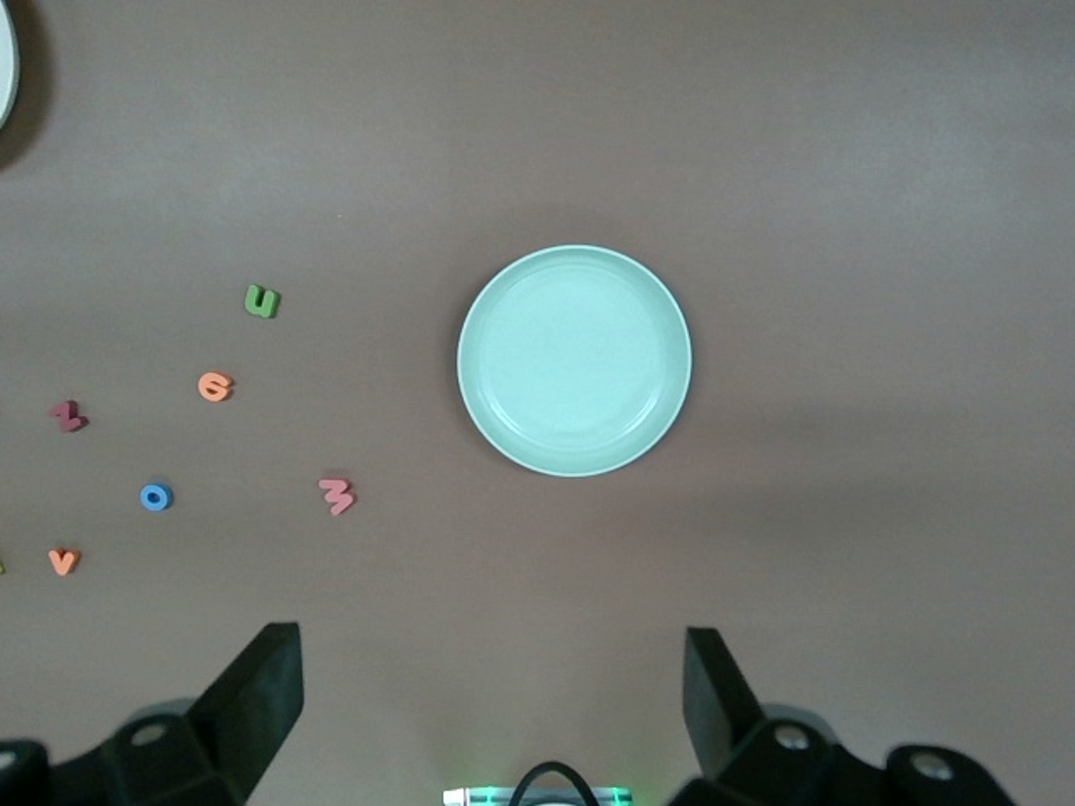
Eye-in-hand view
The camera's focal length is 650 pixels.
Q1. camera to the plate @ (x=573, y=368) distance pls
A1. 57.3 cm from the camera.

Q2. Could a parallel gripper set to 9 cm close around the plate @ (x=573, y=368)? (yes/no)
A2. no

